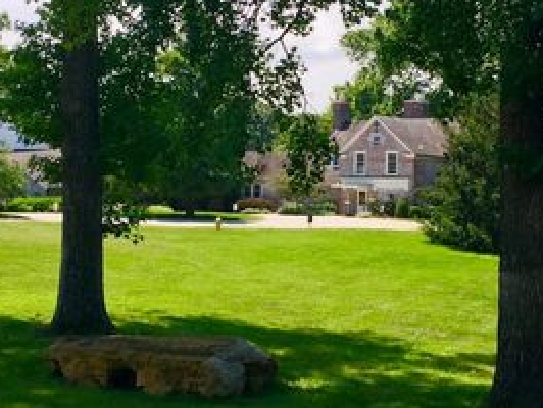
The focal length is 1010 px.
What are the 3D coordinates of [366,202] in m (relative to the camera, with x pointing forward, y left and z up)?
(76.25, -7.18, 0.09)

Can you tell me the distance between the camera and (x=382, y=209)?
71.4 meters

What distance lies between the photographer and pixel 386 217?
68336mm

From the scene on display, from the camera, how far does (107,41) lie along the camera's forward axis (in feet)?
50.5

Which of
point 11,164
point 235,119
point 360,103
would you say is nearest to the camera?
point 235,119

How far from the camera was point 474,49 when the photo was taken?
11.6 metres

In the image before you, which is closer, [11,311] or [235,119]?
[235,119]

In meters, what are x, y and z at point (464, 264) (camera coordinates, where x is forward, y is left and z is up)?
(34.99, -6.69, -2.08)

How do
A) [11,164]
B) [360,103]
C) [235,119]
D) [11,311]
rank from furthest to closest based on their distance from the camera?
1. [11,164]
2. [11,311]
3. [360,103]
4. [235,119]

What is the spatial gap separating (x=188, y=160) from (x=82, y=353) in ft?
9.25

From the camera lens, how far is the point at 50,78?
17.2 metres

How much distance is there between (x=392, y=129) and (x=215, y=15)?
221ft

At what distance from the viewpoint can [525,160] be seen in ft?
37.7

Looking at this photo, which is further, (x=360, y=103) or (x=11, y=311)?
(x=11, y=311)

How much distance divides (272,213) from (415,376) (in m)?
57.5

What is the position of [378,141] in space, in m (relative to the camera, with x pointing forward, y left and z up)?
(78.12, -8.33, 4.85)

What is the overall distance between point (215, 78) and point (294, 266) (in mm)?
22710

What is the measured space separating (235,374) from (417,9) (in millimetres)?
4949

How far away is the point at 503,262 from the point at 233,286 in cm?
1626

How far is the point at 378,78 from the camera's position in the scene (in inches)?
563

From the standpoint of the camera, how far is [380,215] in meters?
70.8

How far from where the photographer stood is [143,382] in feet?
41.1

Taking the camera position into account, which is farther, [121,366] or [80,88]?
[80,88]
